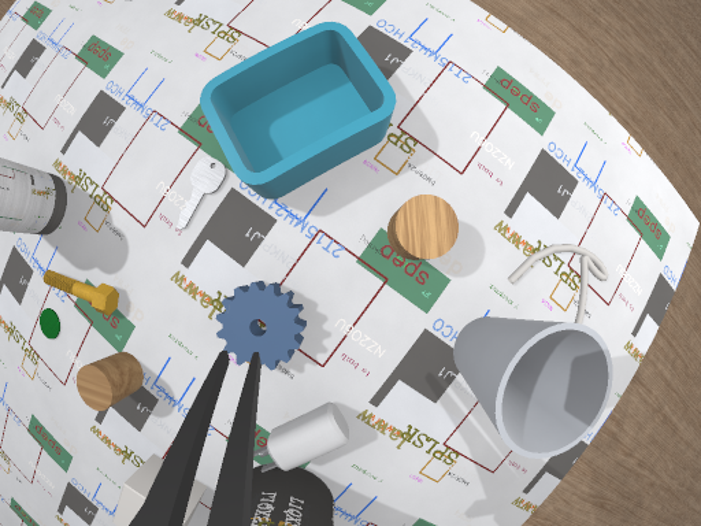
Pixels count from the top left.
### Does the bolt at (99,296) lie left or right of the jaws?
The bolt at (99,296)? left.

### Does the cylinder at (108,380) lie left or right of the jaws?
The cylinder at (108,380)? left.

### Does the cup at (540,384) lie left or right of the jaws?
The cup at (540,384)? right.

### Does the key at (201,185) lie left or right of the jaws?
The key at (201,185)? left.

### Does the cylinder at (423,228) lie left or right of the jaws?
The cylinder at (423,228)? right.

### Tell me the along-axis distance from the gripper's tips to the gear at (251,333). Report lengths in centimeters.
Looks like 7.8 centimeters.

